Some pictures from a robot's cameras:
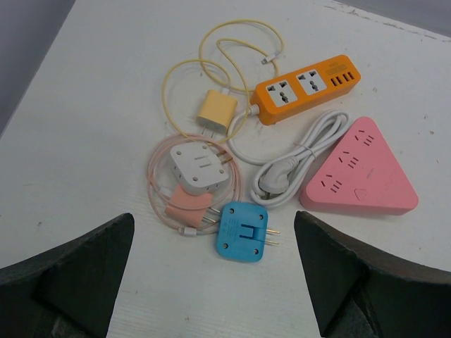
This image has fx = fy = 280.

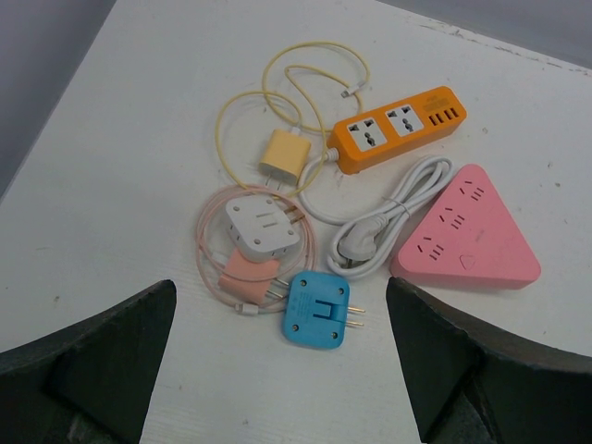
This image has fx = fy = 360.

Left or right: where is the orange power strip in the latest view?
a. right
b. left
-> a
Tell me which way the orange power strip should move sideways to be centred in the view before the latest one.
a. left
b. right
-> a
